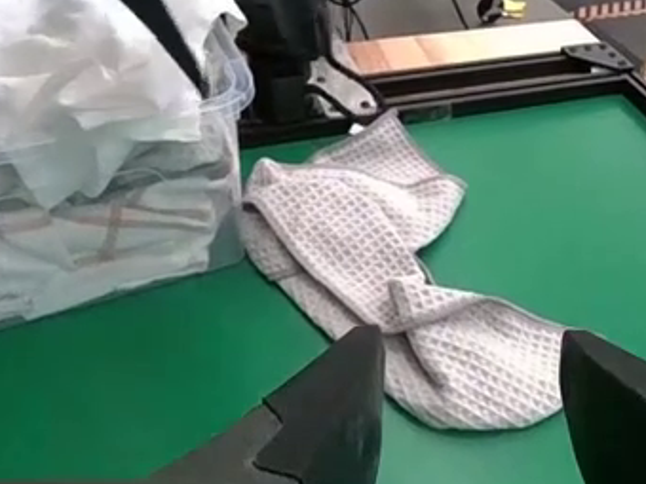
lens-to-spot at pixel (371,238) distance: 449 mm
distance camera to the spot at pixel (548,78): 633 mm
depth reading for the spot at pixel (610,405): 78 mm
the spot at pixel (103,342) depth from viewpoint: 432 mm
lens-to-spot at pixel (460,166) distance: 551 mm
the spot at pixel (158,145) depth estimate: 375 mm
